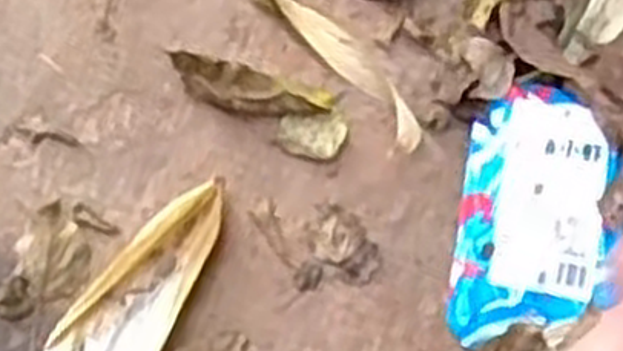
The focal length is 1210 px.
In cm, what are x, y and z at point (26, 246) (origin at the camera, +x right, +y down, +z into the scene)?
(-22.6, 5.6, 98.0)

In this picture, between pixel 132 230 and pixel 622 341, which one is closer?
pixel 622 341

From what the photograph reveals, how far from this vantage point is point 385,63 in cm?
102.7

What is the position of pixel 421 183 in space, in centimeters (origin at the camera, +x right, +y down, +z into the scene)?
(9.2, 0.6, 100.9)

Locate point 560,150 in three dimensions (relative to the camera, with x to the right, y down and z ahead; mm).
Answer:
(204, -20, 981)

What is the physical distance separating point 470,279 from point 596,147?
150 millimetres

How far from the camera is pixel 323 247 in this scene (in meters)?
0.987

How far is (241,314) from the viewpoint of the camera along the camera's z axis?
0.973 metres

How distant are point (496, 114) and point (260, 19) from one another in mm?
218

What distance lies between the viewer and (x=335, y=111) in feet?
3.341

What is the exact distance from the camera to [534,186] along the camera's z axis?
3.203ft

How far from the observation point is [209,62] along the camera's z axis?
3.372ft

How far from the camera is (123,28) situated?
3.417 ft

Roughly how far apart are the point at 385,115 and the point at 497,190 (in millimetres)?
115

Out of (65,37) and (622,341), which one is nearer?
(622,341)

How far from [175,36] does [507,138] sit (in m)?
0.296

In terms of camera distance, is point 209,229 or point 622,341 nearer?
point 622,341

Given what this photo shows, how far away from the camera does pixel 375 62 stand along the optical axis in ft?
3.368

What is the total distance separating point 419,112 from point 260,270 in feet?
0.618

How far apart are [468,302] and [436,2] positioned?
265 mm

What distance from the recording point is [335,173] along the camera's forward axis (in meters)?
1.009
